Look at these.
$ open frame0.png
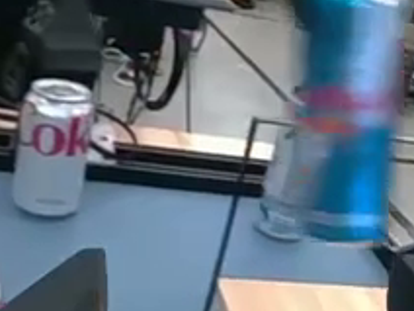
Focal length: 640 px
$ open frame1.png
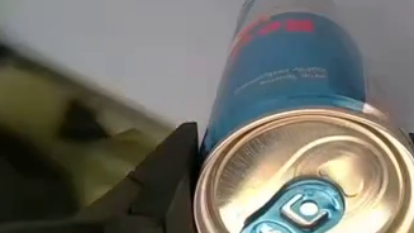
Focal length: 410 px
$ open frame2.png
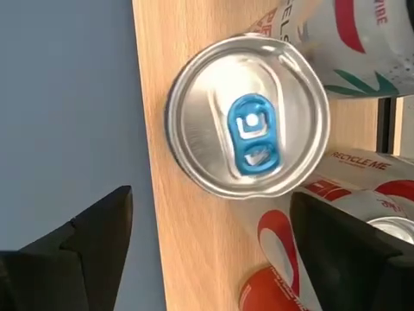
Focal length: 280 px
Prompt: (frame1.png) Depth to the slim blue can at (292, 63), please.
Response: 9.9 cm.

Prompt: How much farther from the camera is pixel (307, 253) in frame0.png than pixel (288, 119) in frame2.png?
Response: 55.4 cm.

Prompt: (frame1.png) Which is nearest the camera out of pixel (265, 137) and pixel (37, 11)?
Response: Pixel (265, 137).

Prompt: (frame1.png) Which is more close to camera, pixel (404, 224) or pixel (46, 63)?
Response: Pixel (404, 224).

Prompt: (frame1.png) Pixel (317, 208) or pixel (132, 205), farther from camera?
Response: Pixel (317, 208).

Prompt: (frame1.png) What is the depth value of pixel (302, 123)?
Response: 8.5 cm.

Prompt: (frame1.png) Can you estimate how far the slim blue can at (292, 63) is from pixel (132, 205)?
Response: 5.2 cm.

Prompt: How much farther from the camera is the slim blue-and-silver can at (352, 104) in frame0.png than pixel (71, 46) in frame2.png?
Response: 9.2 cm.

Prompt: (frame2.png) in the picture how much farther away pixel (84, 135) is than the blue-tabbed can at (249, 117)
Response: 13.6 cm.

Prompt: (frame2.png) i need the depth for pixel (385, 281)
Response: 6.4 cm.

